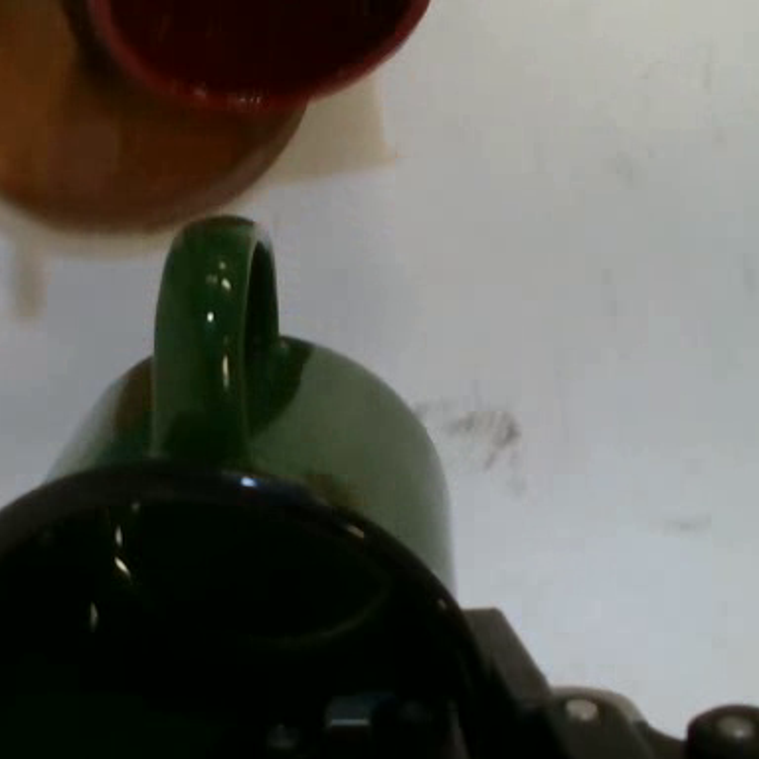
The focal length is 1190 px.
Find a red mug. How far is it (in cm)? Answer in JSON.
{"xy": [218, 54], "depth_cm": 37.8}
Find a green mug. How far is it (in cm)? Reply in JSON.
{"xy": [194, 578], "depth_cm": 22.3}
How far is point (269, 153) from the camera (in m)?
0.414
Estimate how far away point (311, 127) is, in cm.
42.0
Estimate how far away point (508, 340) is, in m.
0.386
